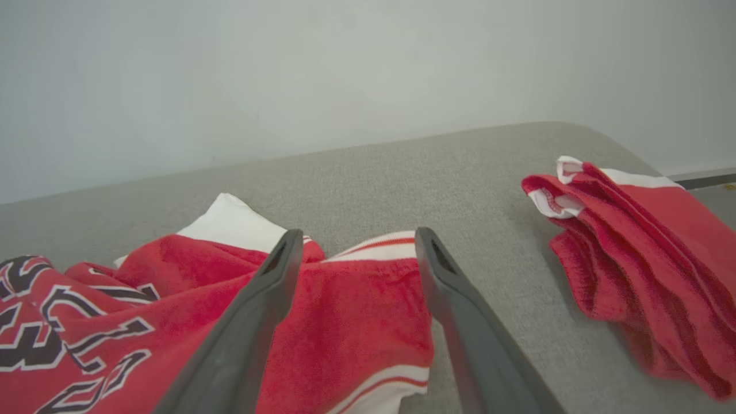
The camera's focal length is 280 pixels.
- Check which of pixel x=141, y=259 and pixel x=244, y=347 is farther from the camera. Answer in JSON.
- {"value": "pixel x=141, y=259"}
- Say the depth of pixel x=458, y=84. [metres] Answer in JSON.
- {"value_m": 0.482}
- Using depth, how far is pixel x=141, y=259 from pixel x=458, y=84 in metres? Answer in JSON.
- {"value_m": 0.508}
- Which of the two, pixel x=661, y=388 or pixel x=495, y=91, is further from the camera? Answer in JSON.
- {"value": "pixel x=495, y=91"}
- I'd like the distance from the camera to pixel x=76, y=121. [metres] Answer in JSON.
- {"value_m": 0.475}
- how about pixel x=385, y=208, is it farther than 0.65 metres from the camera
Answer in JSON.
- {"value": false}
